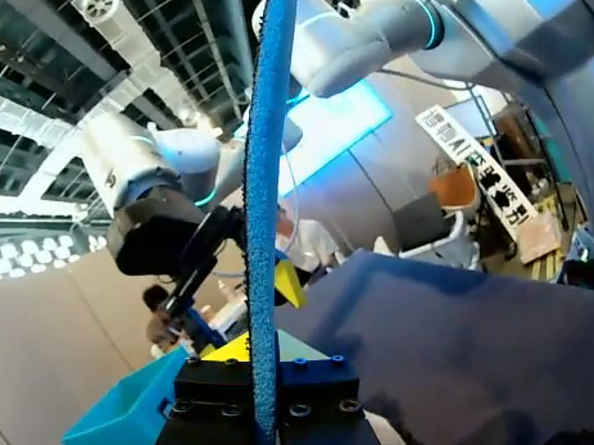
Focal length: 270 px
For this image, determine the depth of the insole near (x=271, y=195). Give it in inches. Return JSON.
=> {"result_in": 2.4}
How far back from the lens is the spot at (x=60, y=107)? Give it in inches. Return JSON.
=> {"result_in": 128.2}
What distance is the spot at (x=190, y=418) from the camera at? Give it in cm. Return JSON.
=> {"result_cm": 5.7}
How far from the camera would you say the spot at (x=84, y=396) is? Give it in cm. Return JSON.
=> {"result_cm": 120.7}
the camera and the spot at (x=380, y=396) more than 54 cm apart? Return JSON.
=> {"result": false}
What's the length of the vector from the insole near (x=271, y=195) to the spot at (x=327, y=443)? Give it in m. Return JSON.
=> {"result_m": 0.063}
